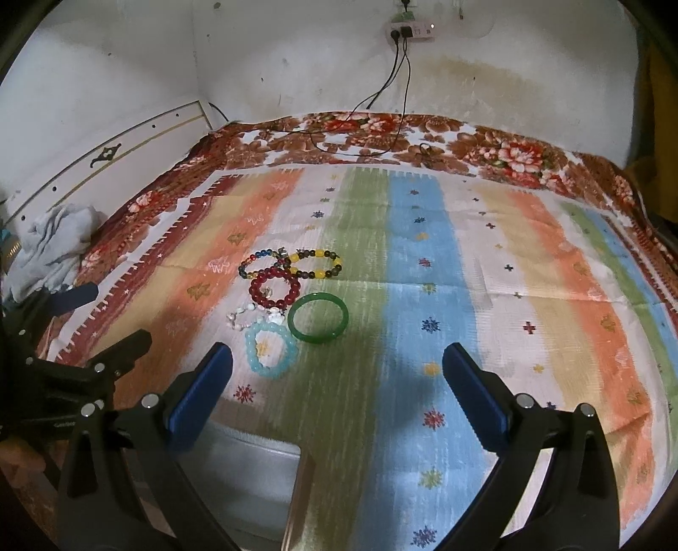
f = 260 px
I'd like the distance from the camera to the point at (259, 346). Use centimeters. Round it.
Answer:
about 28 cm
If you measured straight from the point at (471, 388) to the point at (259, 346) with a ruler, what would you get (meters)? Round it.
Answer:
about 0.25 m
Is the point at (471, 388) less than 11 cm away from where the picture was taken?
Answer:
yes
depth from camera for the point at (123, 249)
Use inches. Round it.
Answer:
about 18 in
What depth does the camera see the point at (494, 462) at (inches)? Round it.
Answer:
about 6 in
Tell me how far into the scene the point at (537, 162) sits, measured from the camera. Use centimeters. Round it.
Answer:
about 65 cm
